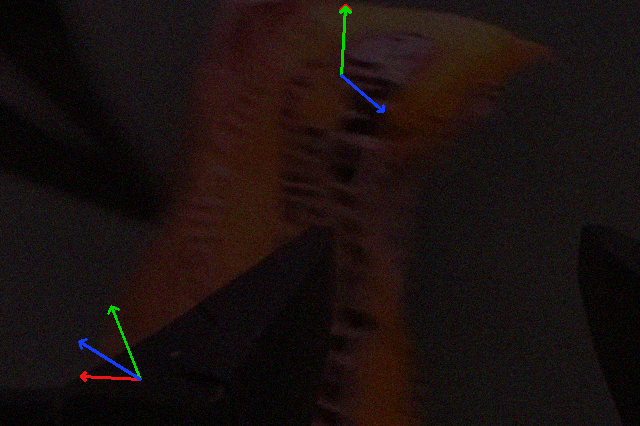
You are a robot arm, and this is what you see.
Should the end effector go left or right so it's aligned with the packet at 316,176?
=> Left, judging by the image.
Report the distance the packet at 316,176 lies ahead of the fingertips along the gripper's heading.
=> 3 cm along the approach axis.
